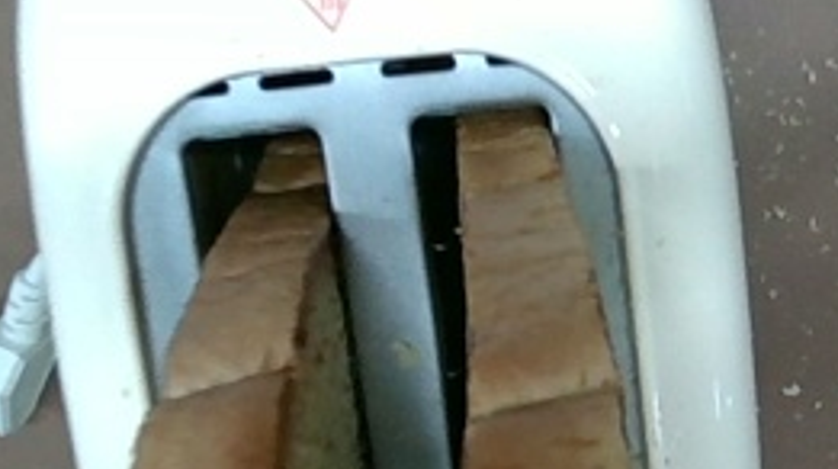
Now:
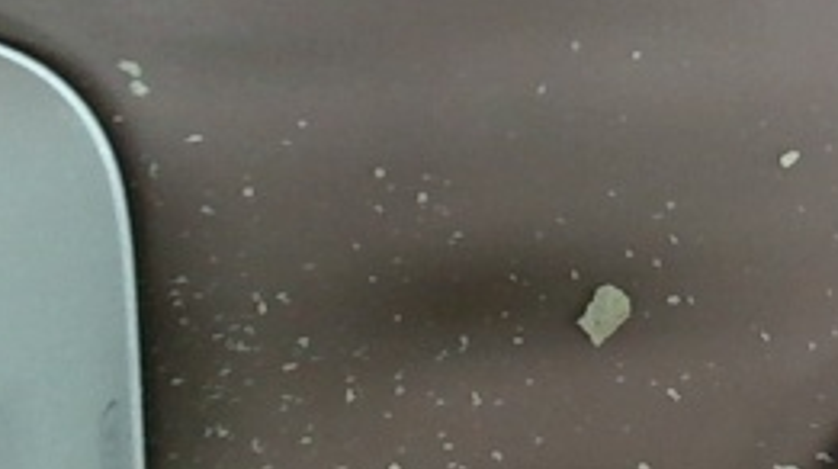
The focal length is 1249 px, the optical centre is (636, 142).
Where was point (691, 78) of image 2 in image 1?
out of view
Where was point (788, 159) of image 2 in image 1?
out of view
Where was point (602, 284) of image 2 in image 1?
out of view
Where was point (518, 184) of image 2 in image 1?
out of view
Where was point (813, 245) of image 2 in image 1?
out of view
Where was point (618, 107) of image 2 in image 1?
out of view
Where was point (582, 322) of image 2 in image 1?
out of view
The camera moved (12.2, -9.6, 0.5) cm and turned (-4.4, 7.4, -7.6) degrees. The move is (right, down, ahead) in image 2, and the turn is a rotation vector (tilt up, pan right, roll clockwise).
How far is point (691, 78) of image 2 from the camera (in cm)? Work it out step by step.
In image 1: out of view, so can't triangulate
Estimated depth ≈ 37.6 cm
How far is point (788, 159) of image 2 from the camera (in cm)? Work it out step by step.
In image 1: out of view, so can't triangulate
Estimated depth ≈ 38.6 cm
